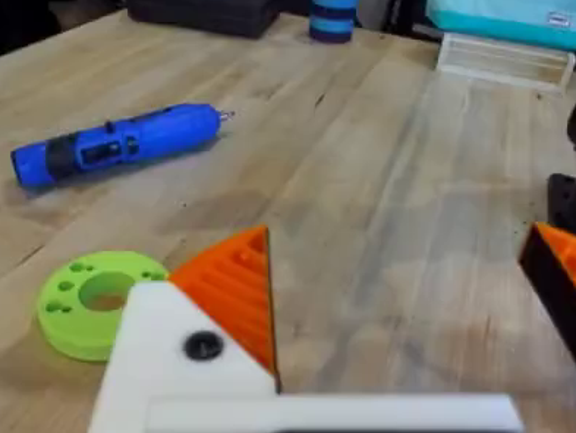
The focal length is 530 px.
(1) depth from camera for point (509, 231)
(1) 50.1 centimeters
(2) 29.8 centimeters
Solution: 1
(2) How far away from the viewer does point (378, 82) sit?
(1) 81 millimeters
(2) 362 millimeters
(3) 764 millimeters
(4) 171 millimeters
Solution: 3
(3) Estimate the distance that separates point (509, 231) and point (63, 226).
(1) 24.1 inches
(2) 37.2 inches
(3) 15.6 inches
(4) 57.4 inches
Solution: 3
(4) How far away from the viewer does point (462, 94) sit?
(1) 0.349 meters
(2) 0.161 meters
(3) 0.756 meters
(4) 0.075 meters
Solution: 3
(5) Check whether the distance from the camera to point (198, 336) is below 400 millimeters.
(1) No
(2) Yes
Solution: 2
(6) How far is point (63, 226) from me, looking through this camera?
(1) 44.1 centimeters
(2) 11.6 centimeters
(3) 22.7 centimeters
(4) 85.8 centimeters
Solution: 1
